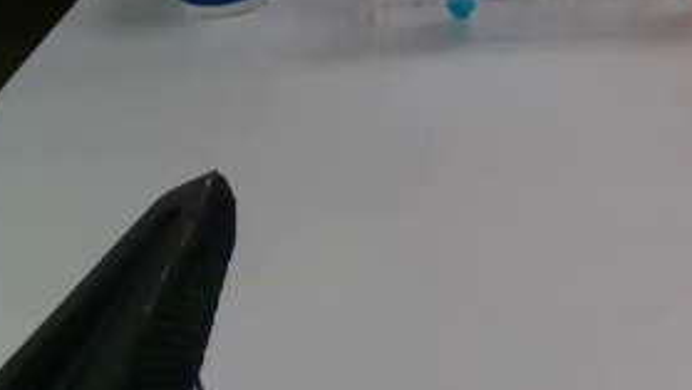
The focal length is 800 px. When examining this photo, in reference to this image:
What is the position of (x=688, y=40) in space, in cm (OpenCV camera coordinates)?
(19.9, -9.0, 44.7)

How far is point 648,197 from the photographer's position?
13.56 inches

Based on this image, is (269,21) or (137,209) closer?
(137,209)

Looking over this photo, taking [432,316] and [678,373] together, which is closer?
[678,373]

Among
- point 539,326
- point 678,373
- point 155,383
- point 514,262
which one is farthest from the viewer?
point 514,262

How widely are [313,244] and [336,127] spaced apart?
0.295 ft

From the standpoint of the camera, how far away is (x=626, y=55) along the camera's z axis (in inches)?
17.42

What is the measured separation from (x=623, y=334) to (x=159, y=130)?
0.867 feet

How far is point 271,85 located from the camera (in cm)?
46.1

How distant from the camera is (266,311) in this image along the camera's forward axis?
1.058 ft

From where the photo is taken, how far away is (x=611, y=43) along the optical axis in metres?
0.453

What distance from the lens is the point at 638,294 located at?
30.0cm

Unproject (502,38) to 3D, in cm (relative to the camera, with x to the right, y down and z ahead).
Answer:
(9.3, -9.2, 46.9)

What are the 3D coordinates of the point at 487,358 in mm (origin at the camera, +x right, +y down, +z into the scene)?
(52, 60, 287)

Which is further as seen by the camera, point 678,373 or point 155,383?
point 678,373

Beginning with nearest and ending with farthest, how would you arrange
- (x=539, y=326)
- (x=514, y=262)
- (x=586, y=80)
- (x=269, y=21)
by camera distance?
(x=539, y=326) < (x=514, y=262) < (x=586, y=80) < (x=269, y=21)

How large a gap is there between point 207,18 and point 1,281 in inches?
9.42

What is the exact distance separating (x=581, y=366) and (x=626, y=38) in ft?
0.816

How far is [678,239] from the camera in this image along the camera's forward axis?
32.1 cm

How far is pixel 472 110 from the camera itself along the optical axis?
0.418 m

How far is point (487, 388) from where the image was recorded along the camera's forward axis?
0.907ft

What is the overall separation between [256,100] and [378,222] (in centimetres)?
12.9

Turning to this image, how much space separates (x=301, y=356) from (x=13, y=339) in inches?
4.51
